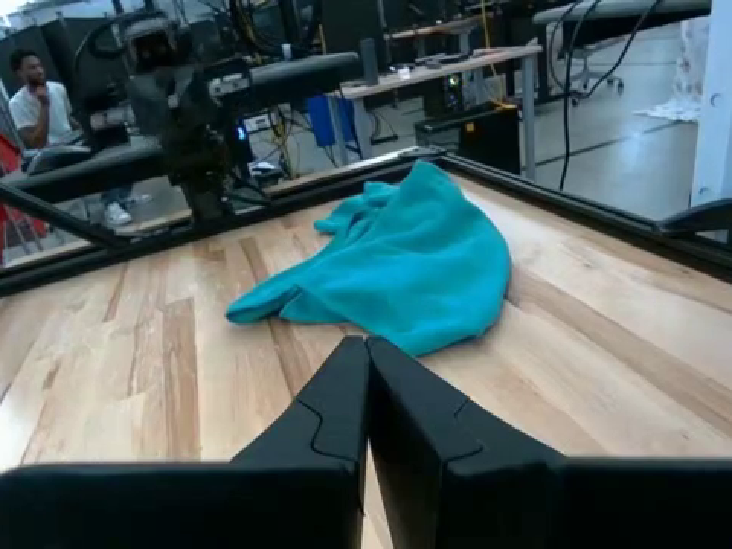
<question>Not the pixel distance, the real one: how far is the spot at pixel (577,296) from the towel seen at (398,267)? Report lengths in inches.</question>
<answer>6 inches.</answer>
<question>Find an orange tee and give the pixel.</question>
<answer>Orange tee not visible.</answer>
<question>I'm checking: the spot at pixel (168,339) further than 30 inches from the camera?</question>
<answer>No.</answer>
